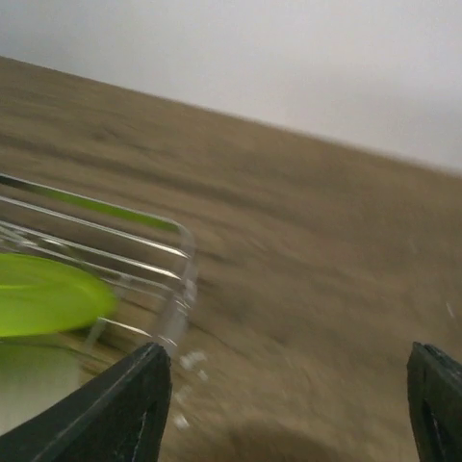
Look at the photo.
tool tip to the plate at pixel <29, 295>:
8.3 in
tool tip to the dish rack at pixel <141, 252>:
11.9 in
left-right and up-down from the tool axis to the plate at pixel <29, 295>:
left: 6.4 in / down: 2.5 in
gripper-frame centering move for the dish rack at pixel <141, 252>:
left: 5.6 in / down: 4.0 in
